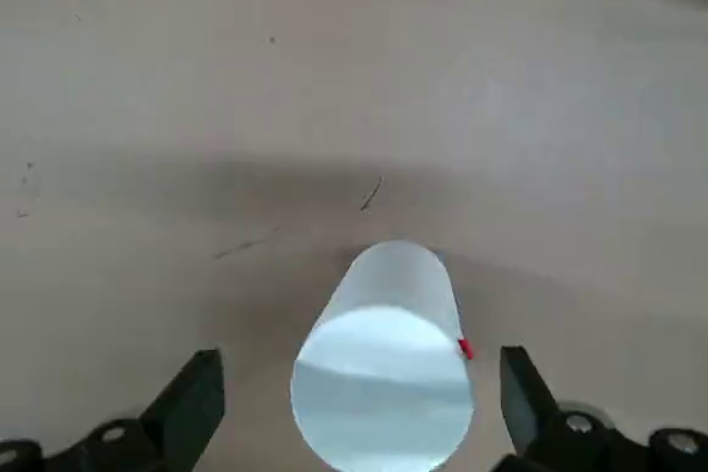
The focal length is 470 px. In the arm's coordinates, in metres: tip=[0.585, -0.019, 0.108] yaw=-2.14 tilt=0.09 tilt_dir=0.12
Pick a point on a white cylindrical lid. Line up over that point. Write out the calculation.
White cylindrical lid: at (388, 378)
Spot straight below the gripper: (365, 351)
Offset right in the image ~ 0.009 m
Offset up in the image ~ -0.003 m
Image right, in the arm's axes = (cos(yaw), sin(yaw)) = (cos(-2.14), sin(-2.14)) = (-0.539, -0.842)
Image up, in the arm's axes = (-sin(yaw), cos(yaw)) = (0.842, -0.539)
Move = offset right * image right + offset up * image up = 0.009 * (-0.539, -0.842) + (-0.003) * (0.842, -0.539) = (-0.007, -0.006) m
New position = tip + move = (0.585, -0.019) + (-0.007, -0.006) = (0.578, -0.025) m
Distance to move = sqrt((-0.007)**2 + (-0.006)**2) = 0.009 m
Lined up before the move (within 0.02 m)? 0.009 < 0.02, so yes
